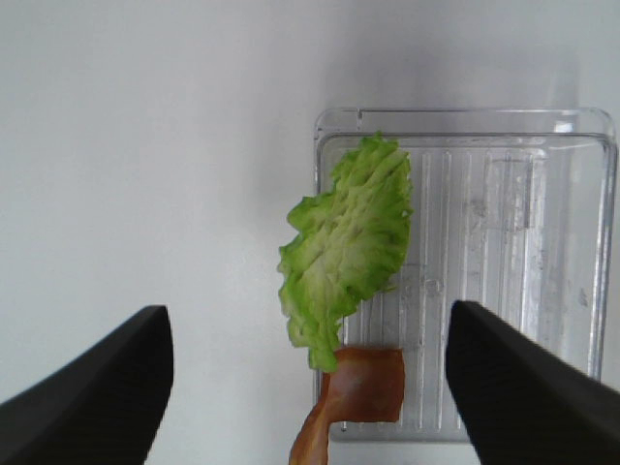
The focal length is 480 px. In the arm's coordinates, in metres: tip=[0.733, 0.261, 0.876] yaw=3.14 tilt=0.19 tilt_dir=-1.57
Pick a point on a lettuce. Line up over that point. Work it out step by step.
Lettuce: at (347, 249)
Going straight down, the gripper lands at: (305, 266)
Gap right in the image ≈ 0.022 m
Gap up in the image ≈ -0.008 m (measured parallel to the ground, though from here the point appears above the landing spot)
Image right, in the arm's axes = (cos(yaw), sin(yaw)) = (cos(3.14), sin(3.14)) = (-1.000, 0.002)
Image up, in the arm's axes = (-sin(yaw), cos(yaw)) = (-0.002, -1.000)
Move = gap right × image right + gap up × image up = 0.022 × (-1.000, 0.002) + (-0.008) × (-0.002, -1.000) = (-0.022, 0.008) m
Target = tip + move = (0.733, 0.261) + (-0.022, 0.008) = (0.711, 0.269) m
Distance to move = √((-0.022)² + 0.008²) = 0.023 m
Lined up before the move (within 0.02 m)? 0.023 ≥ 0.02, so no
